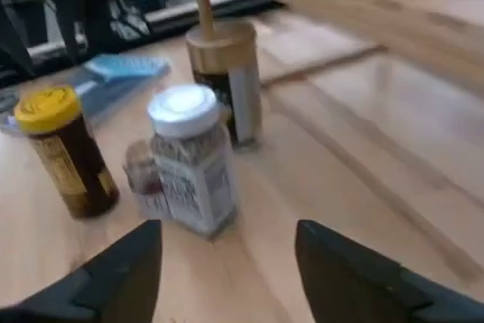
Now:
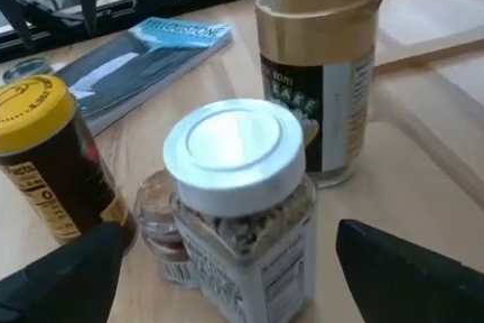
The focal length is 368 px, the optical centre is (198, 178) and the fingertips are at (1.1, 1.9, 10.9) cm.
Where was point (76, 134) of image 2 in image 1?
[84, 123]
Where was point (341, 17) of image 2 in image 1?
[235, 43]
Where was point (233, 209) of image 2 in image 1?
[188, 131]
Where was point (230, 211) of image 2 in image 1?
[187, 133]
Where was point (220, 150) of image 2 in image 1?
[180, 104]
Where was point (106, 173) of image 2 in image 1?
[100, 150]
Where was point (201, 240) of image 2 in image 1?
[171, 159]
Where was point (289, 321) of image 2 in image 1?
[226, 219]
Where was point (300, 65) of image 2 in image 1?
[216, 74]
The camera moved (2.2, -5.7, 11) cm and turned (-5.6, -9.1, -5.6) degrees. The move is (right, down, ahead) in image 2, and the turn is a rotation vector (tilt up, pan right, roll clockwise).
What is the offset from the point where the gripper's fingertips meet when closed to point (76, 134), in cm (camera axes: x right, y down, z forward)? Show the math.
Same point in image 1: (84, 123)
Lens distortion: small
Corrected for the turn = (84, 123) rotated by (5.6, 9.1, 5.6) degrees = (151, 80)
Shift in x = 151 − 76 = 75 px
Pixels from centre = 151 − 198 = -47 px
Depth = (focal length × move right − pixels from centre × move ahead) ÷ shift = (368 × 2.2 − (-47) × 11) ÷ 75 = (809.6 − (-517)) ÷ 75 = 1326.6 ÷ 75 = 17.7 cm
Right of the camera = (x − centre x) × depth ÷ focal length = (76 − 198) × 17.7 ÷ 368 = -5.9 cm
Down from the camera = (y − centre y) × depth ÷ focal length = (134 − 178) × 17.7 ÷ 368 = -2.1 cm
From the fingertips = (right, down, depth) − fingertips = (-5.9, -2.1, 17.7) − (1.1, 1.9, 10.9) = (-7.0, -4.0, 6.8) cm
Between the fingers? no
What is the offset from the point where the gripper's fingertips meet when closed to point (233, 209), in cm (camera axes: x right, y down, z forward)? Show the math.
Same point in image 1: (188, 131)
Lens distortion: small
Corrected for the turn = (188, 131) rotated by (5.6, 9.1, 5.6) degrees = (254, 95)
Shift in y = 95 − 209 = -114 px
Pixels from centre = 95 − 178 = -83 px
Depth = (focal length × move down − pixels from centre × move ahead) ÷ shift = (368 × (-5.7) − (-83) × 11) ÷ (-114) = (-2097.6 − (-913)) ÷ (-114) = -1184.6 ÷ (-114) = 10.4 cm
Right of the camera = (x − centre x) × depth ÷ focal length = (233 − 198) × 10.4 ÷ 368 = 1.0 cm
Down from the camera = (y − centre y) × depth ÷ focal length = (209 − 178) × 10.4 ÷ 368 = 0.9 cm
From the fingertips = (right, down, depth) − fingertips = (1.0, 0.9, 10.4) − (1.1, 1.9, 10.9) = (-0.1, -1.0, -0.5) cm
Between the fingers? maybe
